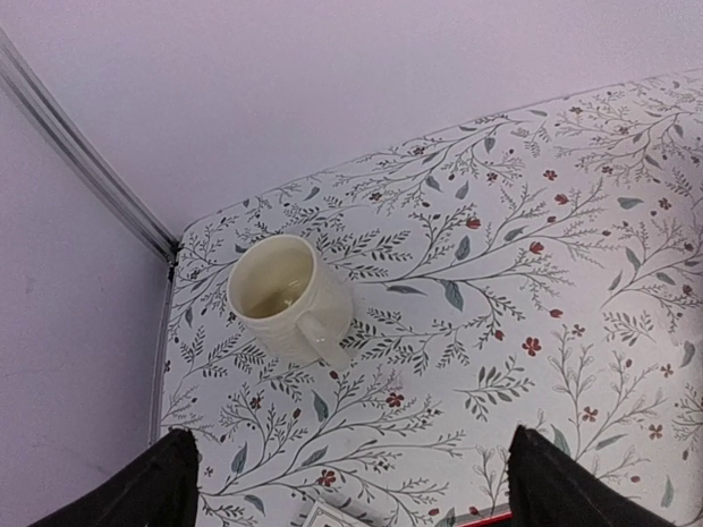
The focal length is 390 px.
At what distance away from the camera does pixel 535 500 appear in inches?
3.03

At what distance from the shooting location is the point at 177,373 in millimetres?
406

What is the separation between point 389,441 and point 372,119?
1.248 ft

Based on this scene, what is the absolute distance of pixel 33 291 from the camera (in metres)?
0.319

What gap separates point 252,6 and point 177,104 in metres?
0.153

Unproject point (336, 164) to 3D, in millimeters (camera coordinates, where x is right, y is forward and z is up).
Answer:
(-21, 525, 137)

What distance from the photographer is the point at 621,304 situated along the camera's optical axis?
293mm

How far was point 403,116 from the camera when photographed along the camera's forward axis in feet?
1.573

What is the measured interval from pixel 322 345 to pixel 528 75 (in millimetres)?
438

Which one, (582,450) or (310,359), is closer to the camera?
(582,450)

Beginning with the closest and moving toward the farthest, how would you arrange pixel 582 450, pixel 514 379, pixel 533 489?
1. pixel 533 489
2. pixel 582 450
3. pixel 514 379

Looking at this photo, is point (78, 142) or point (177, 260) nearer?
point (78, 142)

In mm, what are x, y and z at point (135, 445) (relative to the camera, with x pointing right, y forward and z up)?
(-264, 387, -224)

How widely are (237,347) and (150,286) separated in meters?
0.221

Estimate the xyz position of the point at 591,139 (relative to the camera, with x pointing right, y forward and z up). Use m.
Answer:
(0.306, 0.412, 0.157)

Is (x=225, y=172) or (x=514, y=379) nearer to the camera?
(x=514, y=379)

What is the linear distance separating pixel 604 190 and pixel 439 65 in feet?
0.815

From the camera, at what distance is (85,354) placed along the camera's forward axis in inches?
14.47

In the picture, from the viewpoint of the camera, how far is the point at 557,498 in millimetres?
65

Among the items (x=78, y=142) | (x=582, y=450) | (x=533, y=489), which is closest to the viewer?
(x=533, y=489)

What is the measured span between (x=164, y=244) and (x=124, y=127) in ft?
0.668

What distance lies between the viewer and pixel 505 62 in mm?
430

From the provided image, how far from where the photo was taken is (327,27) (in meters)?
0.376
